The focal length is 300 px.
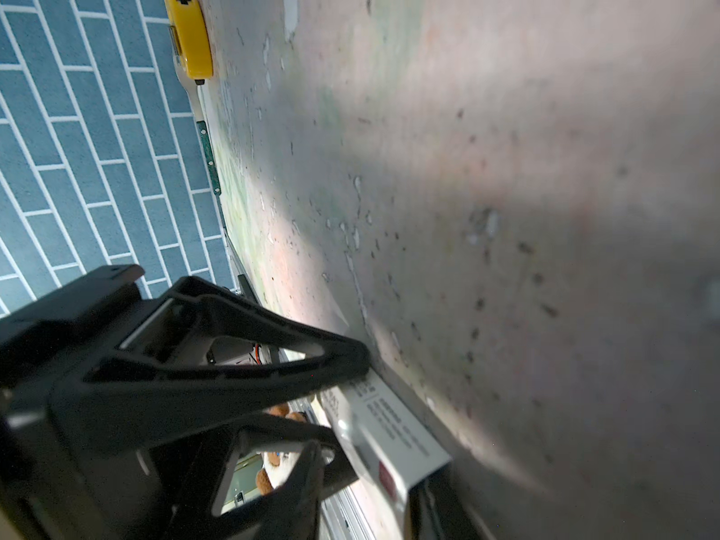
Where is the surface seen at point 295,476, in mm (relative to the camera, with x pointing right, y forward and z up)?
(-16, 76, -49)

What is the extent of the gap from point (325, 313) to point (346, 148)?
0.079 meters

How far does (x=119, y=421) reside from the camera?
2.77 inches

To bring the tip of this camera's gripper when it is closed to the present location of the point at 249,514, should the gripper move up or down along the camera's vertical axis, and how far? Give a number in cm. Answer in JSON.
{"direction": "down", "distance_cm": 2.2}

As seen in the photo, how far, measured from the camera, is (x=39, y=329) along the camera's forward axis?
79 millimetres

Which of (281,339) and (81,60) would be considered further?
(81,60)

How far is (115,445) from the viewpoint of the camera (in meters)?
0.072

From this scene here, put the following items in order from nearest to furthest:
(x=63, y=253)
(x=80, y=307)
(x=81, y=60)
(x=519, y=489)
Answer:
(x=519, y=489) → (x=80, y=307) → (x=81, y=60) → (x=63, y=253)

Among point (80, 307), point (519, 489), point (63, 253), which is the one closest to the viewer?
point (519, 489)

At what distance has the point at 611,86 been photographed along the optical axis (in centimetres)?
3.5

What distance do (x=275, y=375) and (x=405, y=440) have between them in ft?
0.135

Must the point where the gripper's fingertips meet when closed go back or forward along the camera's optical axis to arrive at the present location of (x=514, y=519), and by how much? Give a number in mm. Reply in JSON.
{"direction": "back", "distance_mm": 30}

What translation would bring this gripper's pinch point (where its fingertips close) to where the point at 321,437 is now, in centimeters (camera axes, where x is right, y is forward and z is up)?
(-1.5, 3.3, -1.2)

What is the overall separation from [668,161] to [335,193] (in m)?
0.086

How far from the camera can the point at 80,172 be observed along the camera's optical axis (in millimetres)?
519

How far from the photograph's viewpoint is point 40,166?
1.616 ft

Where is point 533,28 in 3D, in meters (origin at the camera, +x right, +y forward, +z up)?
(0.022, 0.040, 0.029)

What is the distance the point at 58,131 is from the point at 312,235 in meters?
0.606

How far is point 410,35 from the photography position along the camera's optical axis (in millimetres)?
59

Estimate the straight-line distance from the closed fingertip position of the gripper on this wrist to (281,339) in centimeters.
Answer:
4.3

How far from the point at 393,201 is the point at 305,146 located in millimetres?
61

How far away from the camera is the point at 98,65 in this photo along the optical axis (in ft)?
1.604

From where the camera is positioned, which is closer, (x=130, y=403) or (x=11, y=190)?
(x=130, y=403)

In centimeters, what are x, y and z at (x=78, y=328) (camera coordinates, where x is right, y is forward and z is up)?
(-7.9, 8.5, -1.5)

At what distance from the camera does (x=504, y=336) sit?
55 mm

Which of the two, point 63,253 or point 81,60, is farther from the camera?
point 63,253
